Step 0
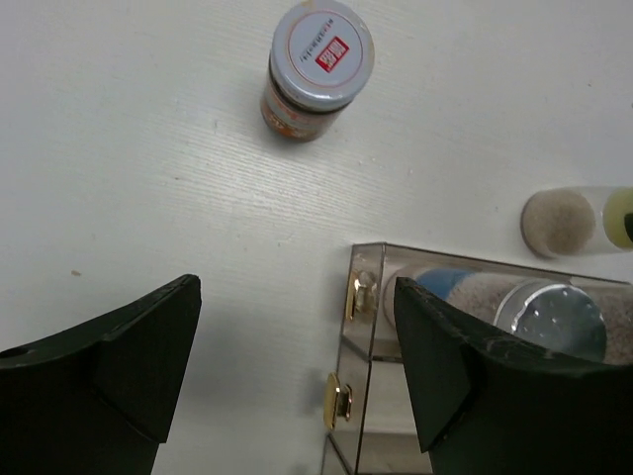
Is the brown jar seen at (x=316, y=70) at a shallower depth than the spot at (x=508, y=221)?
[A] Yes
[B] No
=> [A] Yes
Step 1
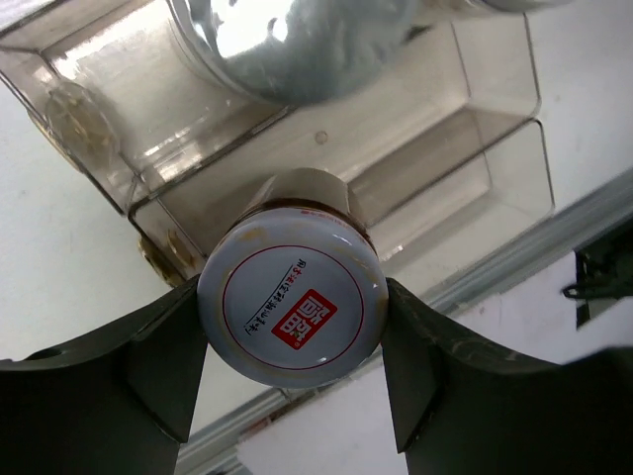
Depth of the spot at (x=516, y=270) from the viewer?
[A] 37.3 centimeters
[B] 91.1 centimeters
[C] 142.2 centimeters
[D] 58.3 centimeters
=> [A] 37.3 centimeters
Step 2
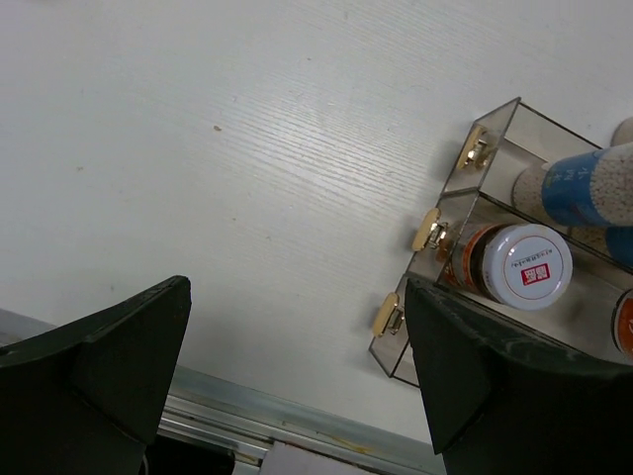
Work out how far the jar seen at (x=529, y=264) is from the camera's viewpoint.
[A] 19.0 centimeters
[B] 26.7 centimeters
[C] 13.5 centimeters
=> [B] 26.7 centimeters
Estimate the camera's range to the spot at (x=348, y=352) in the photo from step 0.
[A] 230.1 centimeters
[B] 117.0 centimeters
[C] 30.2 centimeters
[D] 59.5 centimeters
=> [C] 30.2 centimeters
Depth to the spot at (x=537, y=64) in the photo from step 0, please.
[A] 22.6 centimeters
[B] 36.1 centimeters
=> [B] 36.1 centimeters
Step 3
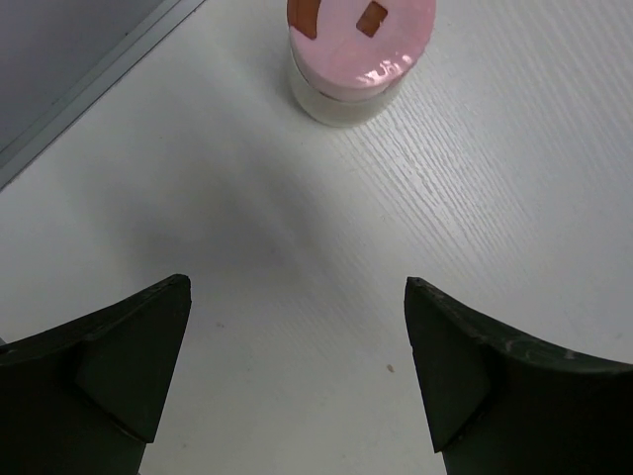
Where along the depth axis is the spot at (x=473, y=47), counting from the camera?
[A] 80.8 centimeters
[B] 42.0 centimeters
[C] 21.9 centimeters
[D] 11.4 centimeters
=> [C] 21.9 centimeters
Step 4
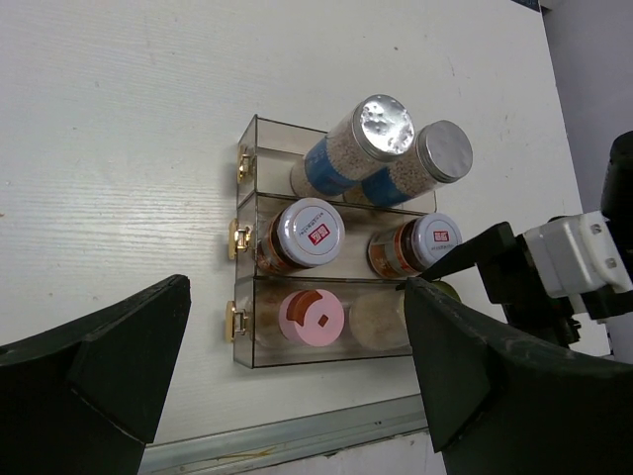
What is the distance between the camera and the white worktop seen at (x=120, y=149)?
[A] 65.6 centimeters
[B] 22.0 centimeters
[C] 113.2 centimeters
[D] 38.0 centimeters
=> [D] 38.0 centimeters
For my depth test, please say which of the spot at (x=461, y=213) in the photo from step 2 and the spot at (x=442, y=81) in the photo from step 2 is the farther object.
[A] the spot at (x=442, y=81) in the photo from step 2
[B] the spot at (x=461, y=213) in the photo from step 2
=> [A] the spot at (x=442, y=81) in the photo from step 2
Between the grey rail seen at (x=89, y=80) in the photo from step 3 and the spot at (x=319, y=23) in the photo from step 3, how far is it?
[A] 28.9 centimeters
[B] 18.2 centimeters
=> [B] 18.2 centimeters
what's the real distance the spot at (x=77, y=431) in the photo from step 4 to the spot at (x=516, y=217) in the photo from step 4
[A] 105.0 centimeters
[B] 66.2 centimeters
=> [B] 66.2 centimeters
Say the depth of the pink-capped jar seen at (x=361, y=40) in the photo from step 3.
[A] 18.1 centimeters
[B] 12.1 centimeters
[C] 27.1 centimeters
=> [B] 12.1 centimeters
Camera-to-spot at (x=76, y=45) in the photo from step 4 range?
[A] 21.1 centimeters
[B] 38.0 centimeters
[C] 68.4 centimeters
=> [B] 38.0 centimeters
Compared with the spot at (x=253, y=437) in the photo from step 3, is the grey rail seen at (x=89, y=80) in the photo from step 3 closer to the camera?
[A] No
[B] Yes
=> [B] Yes
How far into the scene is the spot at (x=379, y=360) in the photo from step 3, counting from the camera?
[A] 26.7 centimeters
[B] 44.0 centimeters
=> [A] 26.7 centimeters
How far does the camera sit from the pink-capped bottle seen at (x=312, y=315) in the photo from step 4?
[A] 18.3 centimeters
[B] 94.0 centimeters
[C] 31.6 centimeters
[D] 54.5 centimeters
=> [C] 31.6 centimeters
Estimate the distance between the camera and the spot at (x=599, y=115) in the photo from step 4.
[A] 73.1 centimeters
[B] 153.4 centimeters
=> [A] 73.1 centimeters
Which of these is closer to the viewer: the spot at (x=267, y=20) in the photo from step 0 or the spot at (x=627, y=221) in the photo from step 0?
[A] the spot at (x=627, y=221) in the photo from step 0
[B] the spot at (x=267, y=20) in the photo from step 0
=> [A] the spot at (x=627, y=221) in the photo from step 0
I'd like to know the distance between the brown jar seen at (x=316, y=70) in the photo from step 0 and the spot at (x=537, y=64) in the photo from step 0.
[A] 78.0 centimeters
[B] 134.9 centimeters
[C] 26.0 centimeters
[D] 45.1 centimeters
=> [C] 26.0 centimeters
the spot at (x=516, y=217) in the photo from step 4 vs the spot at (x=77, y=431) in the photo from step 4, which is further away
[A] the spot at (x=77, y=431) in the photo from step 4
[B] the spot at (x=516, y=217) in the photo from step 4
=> [B] the spot at (x=516, y=217) in the photo from step 4
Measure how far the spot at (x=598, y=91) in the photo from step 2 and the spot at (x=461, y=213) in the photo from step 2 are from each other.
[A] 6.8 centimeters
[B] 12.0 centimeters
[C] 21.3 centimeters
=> [C] 21.3 centimeters
